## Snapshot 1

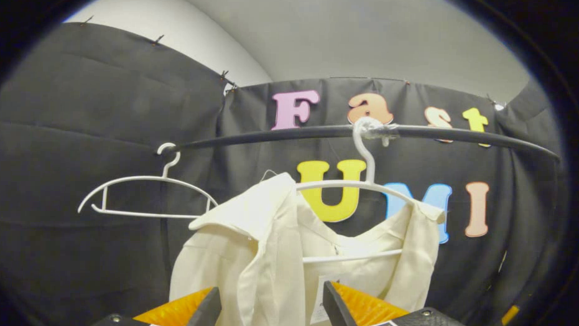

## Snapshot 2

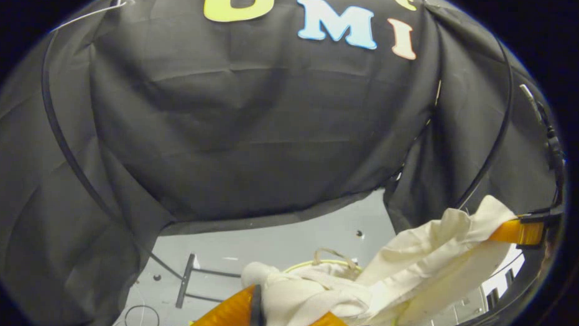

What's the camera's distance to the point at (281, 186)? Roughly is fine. 112 cm
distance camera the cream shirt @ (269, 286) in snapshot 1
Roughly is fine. 14 cm
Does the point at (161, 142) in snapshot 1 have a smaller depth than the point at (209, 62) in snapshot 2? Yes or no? No
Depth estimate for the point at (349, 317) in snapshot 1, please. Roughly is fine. 8 cm
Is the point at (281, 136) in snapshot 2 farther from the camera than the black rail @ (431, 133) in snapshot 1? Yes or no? Yes
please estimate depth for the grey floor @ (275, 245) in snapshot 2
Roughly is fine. 111 cm
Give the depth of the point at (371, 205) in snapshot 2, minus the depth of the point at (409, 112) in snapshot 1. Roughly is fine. 56 cm
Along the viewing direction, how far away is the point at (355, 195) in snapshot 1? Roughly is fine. 84 cm
